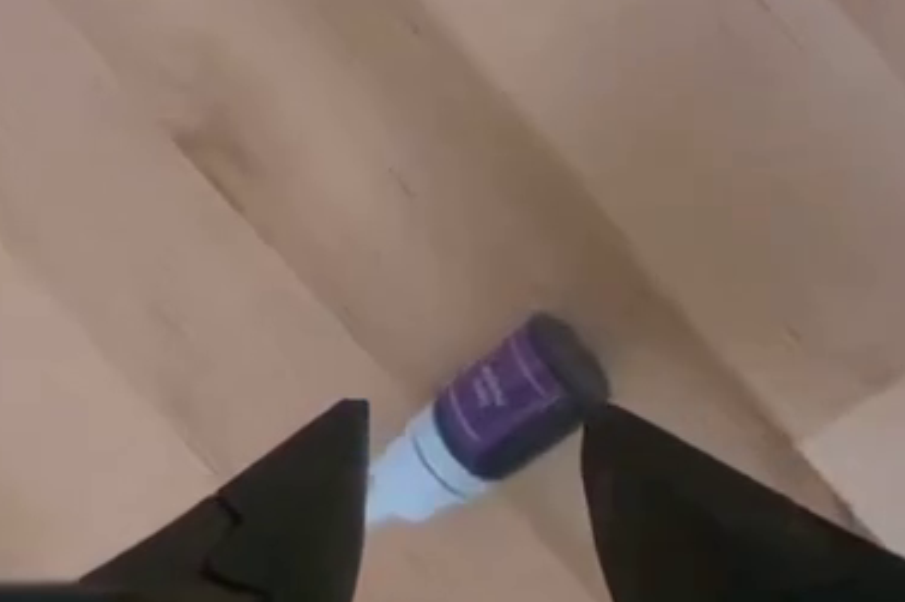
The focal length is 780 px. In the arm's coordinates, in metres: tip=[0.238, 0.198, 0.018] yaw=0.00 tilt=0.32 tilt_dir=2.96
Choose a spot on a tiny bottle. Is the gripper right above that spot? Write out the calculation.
Tiny bottle: at (512, 404)
Where the gripper would land: (511, 394)
Gap right in the picture ≈ 0.000 m
Gap up in the picture ≈ -0.002 m
Picture right, in the arm's axes = (cos(yaw), sin(yaw)) = (cos(0.00), sin(0.00)) = (1.000, 0.000)
Picture up, in the arm's axes = (-sin(yaw), cos(yaw)) = (0.000, 1.000)
Move = gap right * picture right + gap up * picture up = 0.000 * (1.000, 0.000) + (-0.002) * (0.000, 1.000) = (0.000, -0.002) m
New position = tip + move = (0.238, 0.198) + (0.000, -0.002) = (0.238, 0.196) m
Length of the move = sqrt(0.000^2 + (-0.002)^2) = 0.002 m
Lined up (within 0.02 m)? 0.002 < 0.02, so yes
